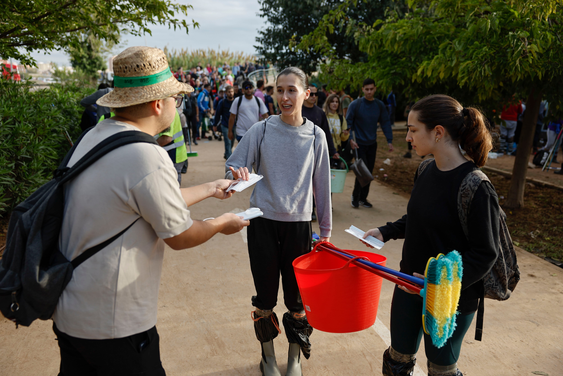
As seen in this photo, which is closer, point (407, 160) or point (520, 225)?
point (520, 225)

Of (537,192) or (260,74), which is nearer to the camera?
(537,192)

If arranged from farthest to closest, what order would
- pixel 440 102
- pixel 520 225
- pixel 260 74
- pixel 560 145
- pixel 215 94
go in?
pixel 260 74
pixel 215 94
pixel 560 145
pixel 520 225
pixel 440 102

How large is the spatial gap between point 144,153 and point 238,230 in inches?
24.3

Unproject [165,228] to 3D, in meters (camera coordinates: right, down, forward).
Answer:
(-0.45, 0.16, 1.51)

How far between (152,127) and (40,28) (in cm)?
510

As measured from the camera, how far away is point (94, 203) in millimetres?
1460

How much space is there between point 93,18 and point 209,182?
277 inches

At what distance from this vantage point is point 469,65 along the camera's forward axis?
493 cm

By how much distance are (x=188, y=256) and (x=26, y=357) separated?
223cm

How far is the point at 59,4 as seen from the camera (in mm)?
5445

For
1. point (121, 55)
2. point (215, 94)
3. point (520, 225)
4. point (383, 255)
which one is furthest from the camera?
point (215, 94)

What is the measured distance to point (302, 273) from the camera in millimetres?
2172

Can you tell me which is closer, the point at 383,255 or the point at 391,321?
the point at 391,321

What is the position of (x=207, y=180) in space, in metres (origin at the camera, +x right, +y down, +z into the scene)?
(-1.64, -0.16, 8.73)

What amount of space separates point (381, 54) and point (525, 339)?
17.4 feet

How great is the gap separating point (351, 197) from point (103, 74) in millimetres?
25332

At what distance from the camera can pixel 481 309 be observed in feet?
6.77

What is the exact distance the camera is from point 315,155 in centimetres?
286

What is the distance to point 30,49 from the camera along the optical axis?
6.08 meters

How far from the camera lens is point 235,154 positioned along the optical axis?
2.83 meters

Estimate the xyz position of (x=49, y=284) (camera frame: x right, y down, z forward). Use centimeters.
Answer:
(-86, 36, 145)

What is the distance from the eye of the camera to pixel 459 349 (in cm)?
210
